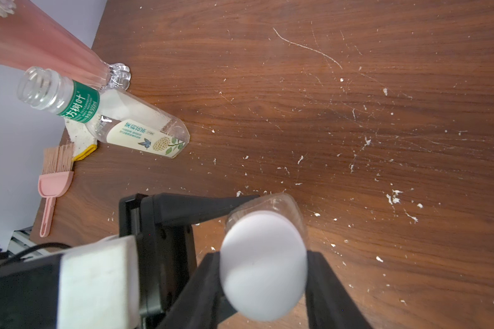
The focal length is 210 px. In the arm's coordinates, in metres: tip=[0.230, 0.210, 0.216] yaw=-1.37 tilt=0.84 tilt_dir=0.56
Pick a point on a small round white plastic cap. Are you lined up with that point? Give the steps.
Small round white plastic cap: at (263, 250)
Where the gripper would land if it went straight down: (255, 264)
Offset right in the picture ≈ 0.006 m
Offset up in the picture ≈ 0.006 m
Picture right, in the arm's axes = (cos(yaw), sin(yaw)) = (cos(-1.37), sin(-1.37)) = (0.199, -0.980)
Picture up, in the arm's axes = (-sin(yaw), cos(yaw)) = (0.980, 0.199)
Move = offset right · picture right + offset up · picture up = 0.006 · (0.199, -0.980) + 0.006 · (0.980, 0.199) = (0.007, -0.005) m
Goal = tip + move = (0.230, 0.210) + (0.007, -0.005) = (0.237, 0.205) m
Length of the move = √(0.007² + (-0.005)²) = 0.009 m
Lined up (within 0.02 m)? 0.009 < 0.02, so yes
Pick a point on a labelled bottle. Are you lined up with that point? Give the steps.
Labelled bottle: at (125, 122)
Where the gripper would land if it went straight down: (255, 264)
Offset right in the picture ≈ -0.216 m
Offset up in the picture ≈ 0.127 m
Picture right, in the arm's axes = (cos(yaw), sin(yaw)) = (cos(-1.37), sin(-1.37)) = (0.199, -0.980)
Picture up, in the arm's axes = (-sin(yaw), cos(yaw)) = (0.980, 0.199)
Move = offset right · picture right + offset up · picture up = -0.216 · (0.199, -0.980) + 0.127 · (0.980, 0.199) = (0.081, 0.237) m
Goal = tip + move = (0.230, 0.210) + (0.081, 0.237) = (0.311, 0.447) m
Length of the move = √(0.081² + 0.237²) = 0.250 m
Lined up (within 0.02 m)? 0.250 ≥ 0.02, so no
